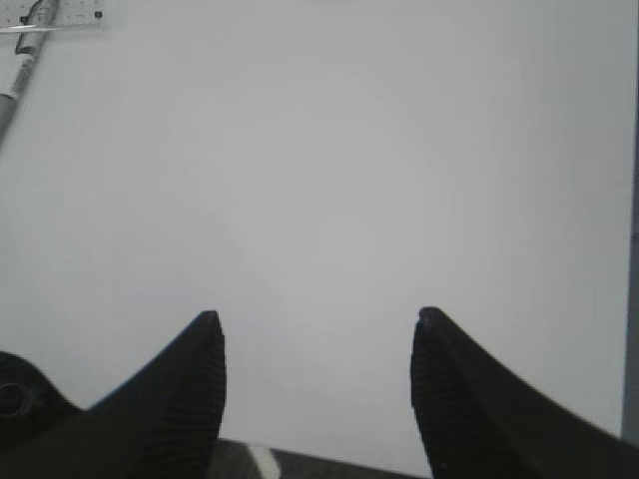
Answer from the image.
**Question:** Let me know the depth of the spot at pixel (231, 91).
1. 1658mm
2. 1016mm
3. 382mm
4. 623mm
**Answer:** 3. 382mm

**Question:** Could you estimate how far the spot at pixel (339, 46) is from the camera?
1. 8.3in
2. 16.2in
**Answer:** 2. 16.2in

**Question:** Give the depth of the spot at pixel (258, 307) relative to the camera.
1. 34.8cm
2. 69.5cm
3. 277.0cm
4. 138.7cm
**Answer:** 1. 34.8cm

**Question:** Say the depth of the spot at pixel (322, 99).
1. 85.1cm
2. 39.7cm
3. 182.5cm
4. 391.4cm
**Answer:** 2. 39.7cm

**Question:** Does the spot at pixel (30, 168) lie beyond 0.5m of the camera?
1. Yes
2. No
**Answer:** 2. No

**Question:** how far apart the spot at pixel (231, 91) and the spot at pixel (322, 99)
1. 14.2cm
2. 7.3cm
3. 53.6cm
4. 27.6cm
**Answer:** 2. 7.3cm

